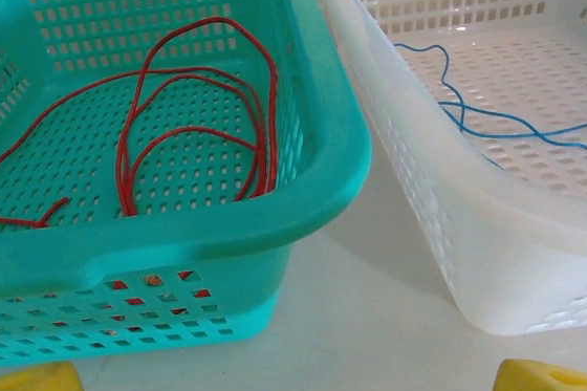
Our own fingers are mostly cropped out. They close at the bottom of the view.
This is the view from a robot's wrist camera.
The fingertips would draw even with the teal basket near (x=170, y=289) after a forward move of 31 millimetres.
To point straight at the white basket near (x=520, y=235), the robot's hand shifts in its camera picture up.
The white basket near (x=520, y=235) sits 81 millimetres from the camera.
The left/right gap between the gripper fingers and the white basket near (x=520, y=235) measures 46 millimetres right.
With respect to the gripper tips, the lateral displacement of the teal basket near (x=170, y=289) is 34 millimetres left.
